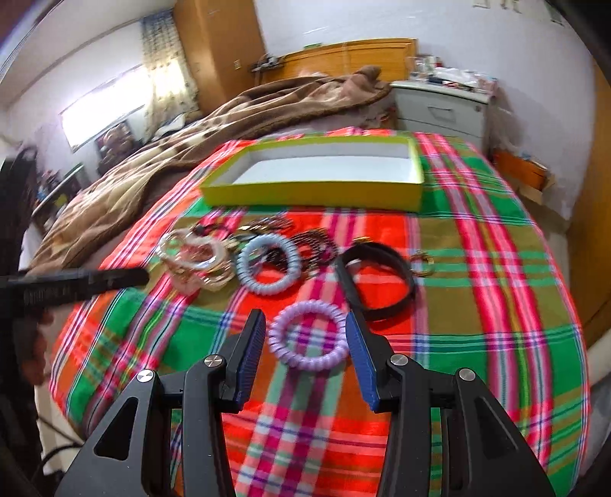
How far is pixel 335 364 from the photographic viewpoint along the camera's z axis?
13.0 centimetres

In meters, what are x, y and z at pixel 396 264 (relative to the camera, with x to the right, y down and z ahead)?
(0.069, 0.006, 0.166)

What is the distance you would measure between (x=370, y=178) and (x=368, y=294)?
0.17 m

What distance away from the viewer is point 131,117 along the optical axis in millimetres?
1634

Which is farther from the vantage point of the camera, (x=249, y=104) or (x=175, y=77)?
(x=175, y=77)

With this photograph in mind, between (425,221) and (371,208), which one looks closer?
(425,221)

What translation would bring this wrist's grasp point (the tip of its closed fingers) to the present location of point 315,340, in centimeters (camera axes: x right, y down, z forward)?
(0.6, 1.9, 1.8)

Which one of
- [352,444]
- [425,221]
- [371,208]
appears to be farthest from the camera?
[371,208]

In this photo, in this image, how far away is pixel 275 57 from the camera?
1439 millimetres

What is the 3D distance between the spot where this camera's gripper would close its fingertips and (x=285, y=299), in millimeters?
49

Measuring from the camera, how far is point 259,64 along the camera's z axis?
4.978ft

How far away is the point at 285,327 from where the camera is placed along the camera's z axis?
156mm

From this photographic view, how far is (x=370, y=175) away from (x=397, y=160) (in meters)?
0.07

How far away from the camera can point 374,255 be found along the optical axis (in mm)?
180

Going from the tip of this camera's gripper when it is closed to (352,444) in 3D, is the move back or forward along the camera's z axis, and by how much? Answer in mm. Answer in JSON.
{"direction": "back", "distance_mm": 34}

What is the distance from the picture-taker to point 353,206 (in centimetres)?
24.2

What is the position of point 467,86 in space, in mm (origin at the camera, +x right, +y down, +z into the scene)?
(664, -690, 581)

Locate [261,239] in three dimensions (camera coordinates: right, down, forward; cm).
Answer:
(-3.7, -1.4, 20.0)

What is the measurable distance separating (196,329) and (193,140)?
926 mm

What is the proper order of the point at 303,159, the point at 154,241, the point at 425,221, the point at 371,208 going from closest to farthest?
the point at 425,221 → the point at 371,208 → the point at 154,241 → the point at 303,159

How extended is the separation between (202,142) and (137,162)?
2.372 feet

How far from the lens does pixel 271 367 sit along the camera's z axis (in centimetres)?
13.7

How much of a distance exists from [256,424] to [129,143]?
2473 millimetres

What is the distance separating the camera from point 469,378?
5.9 cm

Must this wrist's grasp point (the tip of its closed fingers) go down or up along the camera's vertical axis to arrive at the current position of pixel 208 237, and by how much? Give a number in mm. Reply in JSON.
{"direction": "up", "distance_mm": 53}

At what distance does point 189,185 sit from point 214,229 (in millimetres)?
191

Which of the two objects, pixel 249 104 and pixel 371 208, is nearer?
pixel 371 208
